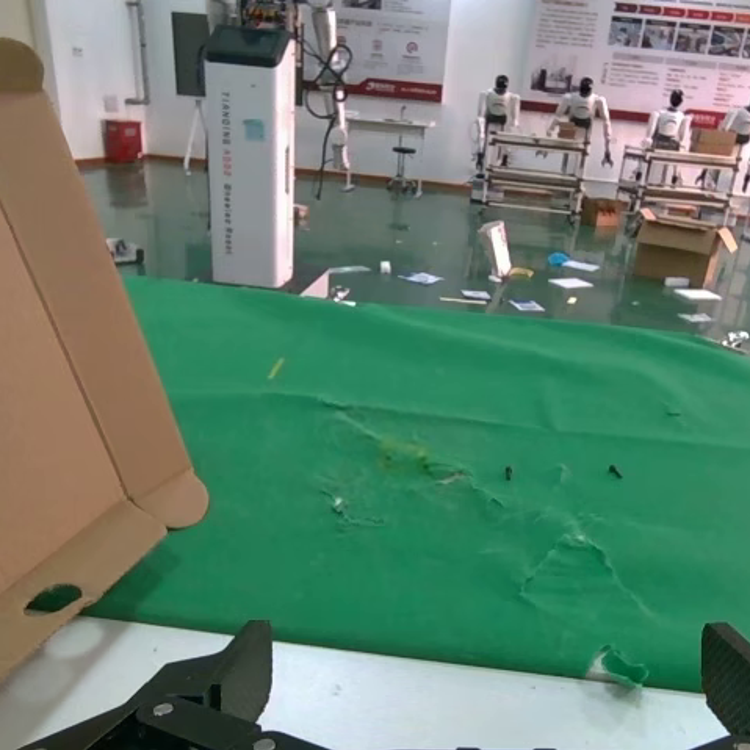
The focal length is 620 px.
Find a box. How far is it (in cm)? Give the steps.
Position in the image: (677, 246)
Edges: (638, 242), (716, 257)
Apparent size = √((716 - 638)² + (257 - 242)²) = 79 px
True size ≈ 54.3 cm
Distance = focal length · true size / apparent size = 620 · 54.3 / 79 = 426.2 cm
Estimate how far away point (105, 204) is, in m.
4.957
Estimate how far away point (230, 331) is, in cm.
71.0
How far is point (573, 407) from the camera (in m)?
0.595
